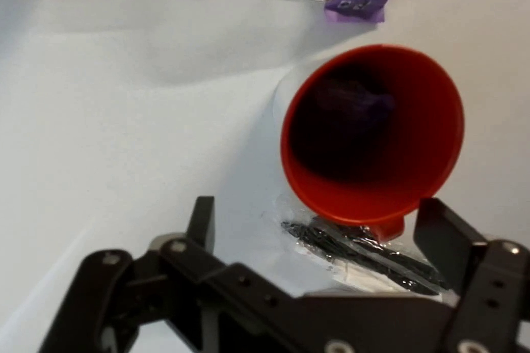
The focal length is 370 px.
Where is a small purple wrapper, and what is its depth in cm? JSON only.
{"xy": [355, 4], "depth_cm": 24.4}
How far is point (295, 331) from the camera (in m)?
0.07
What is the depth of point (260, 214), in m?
0.30
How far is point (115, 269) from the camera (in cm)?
10.2
